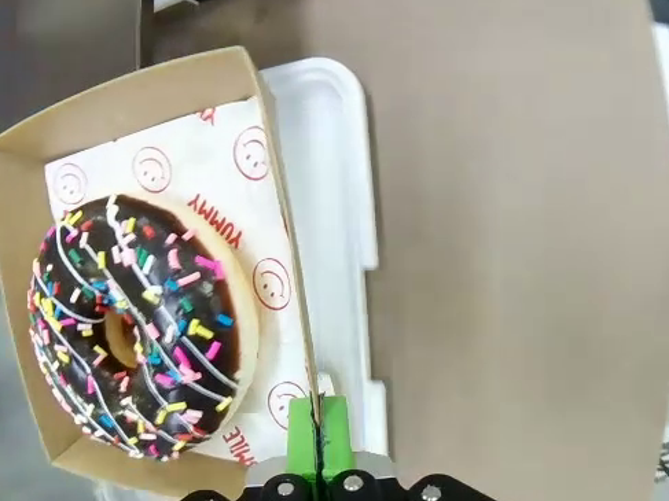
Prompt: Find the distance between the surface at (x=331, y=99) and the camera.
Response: 16.6 inches

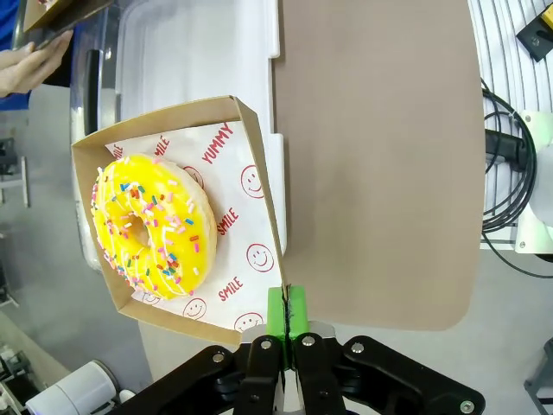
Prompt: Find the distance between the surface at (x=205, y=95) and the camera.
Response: 16.9 inches

